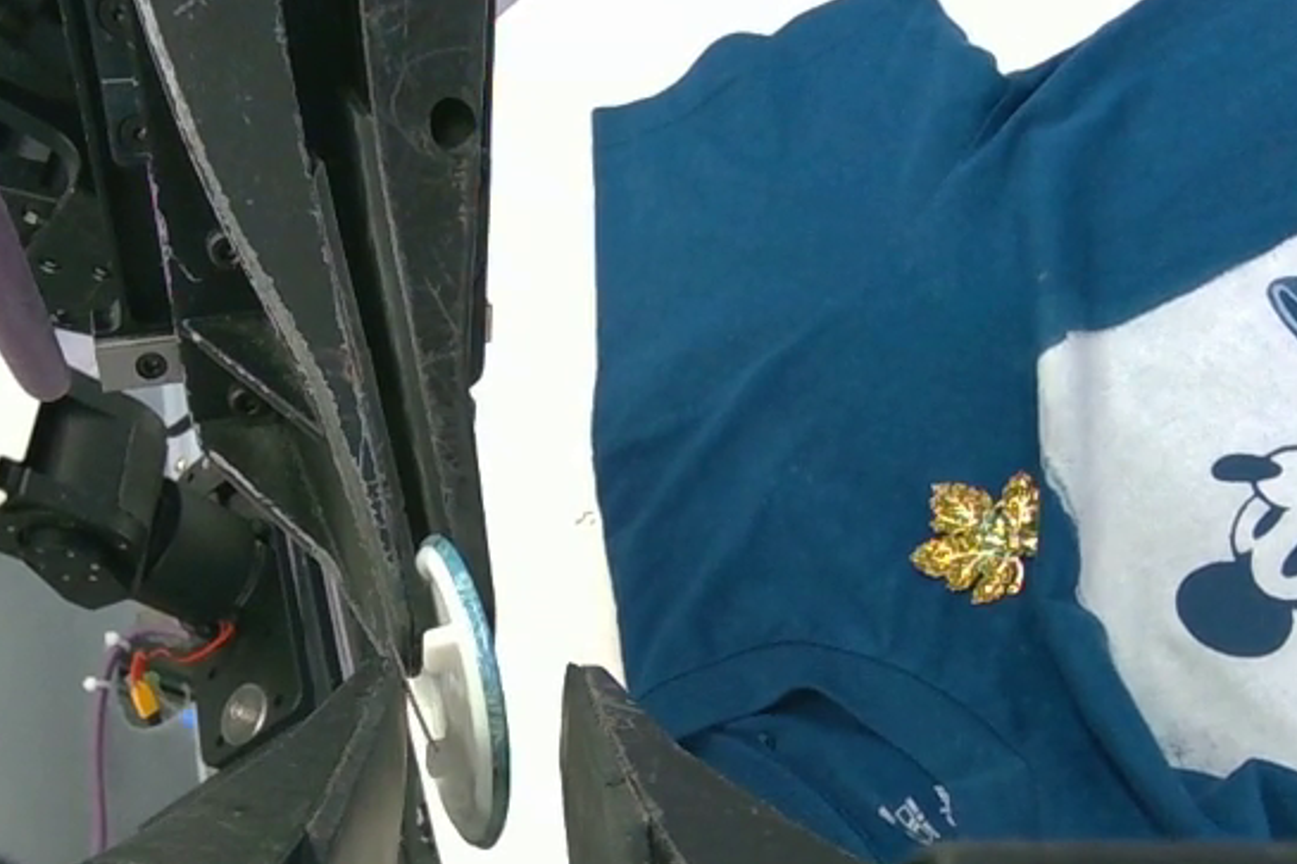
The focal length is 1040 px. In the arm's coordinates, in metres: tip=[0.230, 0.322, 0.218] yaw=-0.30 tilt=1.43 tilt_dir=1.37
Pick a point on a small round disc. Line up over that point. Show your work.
Small round disc: pixel (462, 665)
Spot straight below the gripper: (482, 681)
Gap right in the picture: about 0.009 m
Gap up in the picture: about -0.006 m
Picture right, in the arm's axes = (cos(yaw), sin(yaw)) = (cos(-0.30), sin(-0.30)) = (0.955, -0.296)
Picture up, in the arm's axes = (-sin(yaw), cos(yaw)) = (0.296, 0.955)
Move = gap right * picture right + gap up * picture up = 0.009 * (0.955, -0.296) + (-0.006) * (0.296, 0.955) = (0.007, -0.008) m
Goal = tip + move = (0.230, 0.322) + (0.007, -0.008) = (0.237, 0.314) m
Distance to move = sqrt(0.007^2 + (-0.008)^2) = 0.011 m
Lined up to begin with (within 0.02 m)? 0.011 < 0.02, so yes
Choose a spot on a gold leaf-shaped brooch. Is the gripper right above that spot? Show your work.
Gold leaf-shaped brooch: pixel (979, 539)
Spot straight below the gripper: (482, 681)
Gap right in the picture: about 0.045 m
Gap up in the picture: about 0.107 m
Picture right, in the arm's axes = (cos(yaw), sin(yaw)) = (cos(-0.30), sin(-0.30)) = (0.955, -0.296)
Picture up, in the arm's axes = (-sin(yaw), cos(yaw)) = (0.296, 0.955)
Move = gap right * picture right + gap up * picture up = 0.045 * (0.955, -0.296) + 0.107 * (0.296, 0.955) = (0.075, 0.089) m
Goal = tip + move = (0.230, 0.322) + (0.075, 0.089) = (0.305, 0.411) m
Distance to move = sqrt(0.075^2 + 0.089^2) = 0.116 m
Lined up (within 0.02 m)? 0.116 >= 0.02, so no
